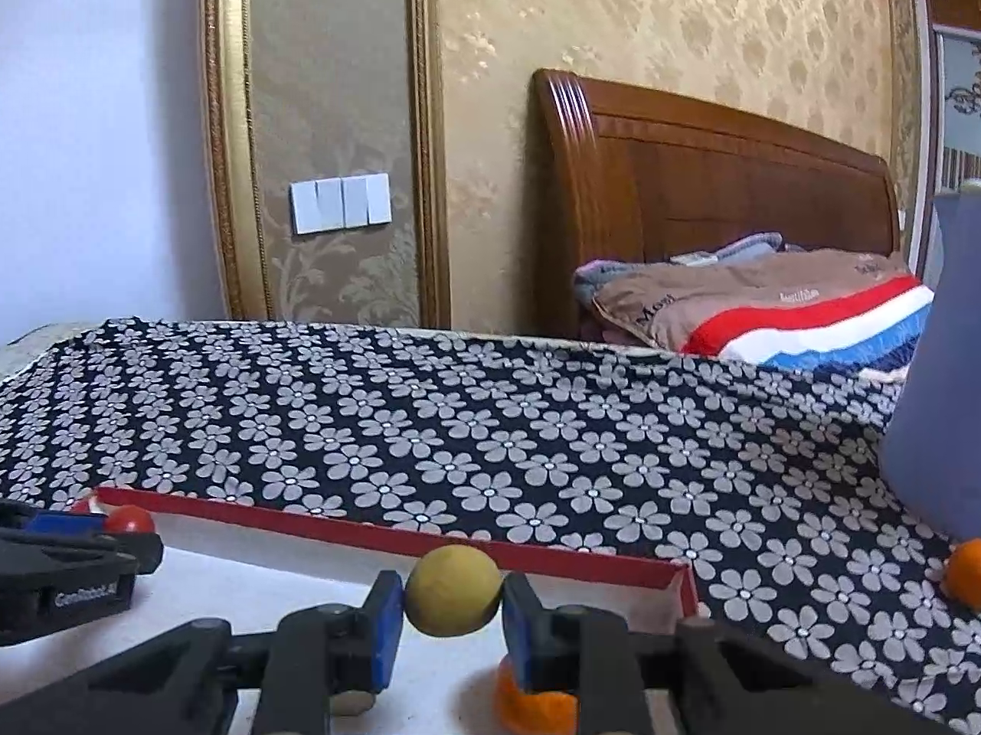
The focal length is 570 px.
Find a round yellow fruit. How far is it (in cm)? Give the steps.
Pixel: (454, 583)
Edges: (453, 544), (453, 635)
Size in the image = 635 - 544 = 91 px
Real size: about 2.3 cm
Distance = focal length * real size / size in the image = 570 * 2.3 / 91 = 14.4 cm
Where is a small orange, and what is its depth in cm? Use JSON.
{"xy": [531, 715], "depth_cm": 18.2}
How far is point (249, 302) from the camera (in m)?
0.909
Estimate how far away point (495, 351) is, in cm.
52.7
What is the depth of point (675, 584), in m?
0.227
